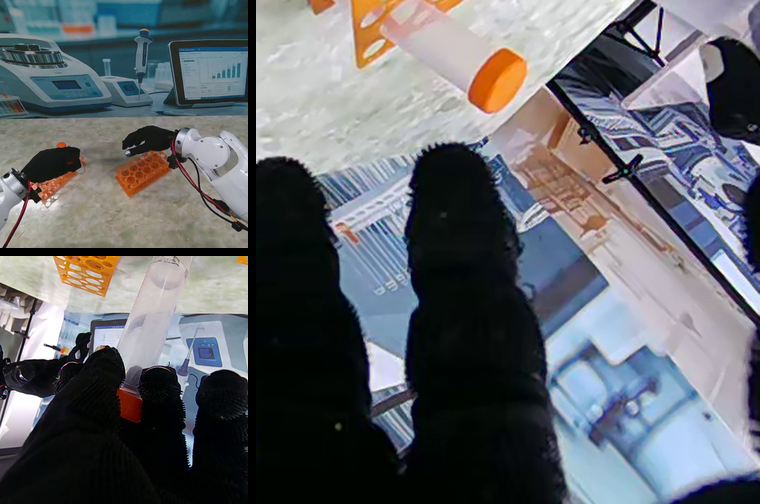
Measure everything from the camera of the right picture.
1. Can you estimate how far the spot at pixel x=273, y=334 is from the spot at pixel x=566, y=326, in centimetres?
116.3cm
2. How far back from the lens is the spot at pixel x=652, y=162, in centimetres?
190.5cm
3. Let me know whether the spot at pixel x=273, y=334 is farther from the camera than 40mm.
yes
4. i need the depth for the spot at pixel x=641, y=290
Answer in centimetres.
279.2cm
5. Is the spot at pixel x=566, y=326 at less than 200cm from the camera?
yes
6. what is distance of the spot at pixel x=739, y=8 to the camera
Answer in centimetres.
25.3cm
